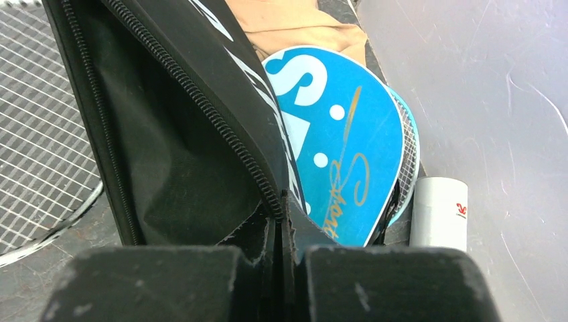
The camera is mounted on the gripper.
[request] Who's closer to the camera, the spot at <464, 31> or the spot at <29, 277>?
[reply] The spot at <29, 277>.
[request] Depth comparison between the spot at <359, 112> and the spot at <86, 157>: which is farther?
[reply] The spot at <359, 112>.
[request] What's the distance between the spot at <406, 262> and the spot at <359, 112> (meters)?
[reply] 0.380m.
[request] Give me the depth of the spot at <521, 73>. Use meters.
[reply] 0.338m.
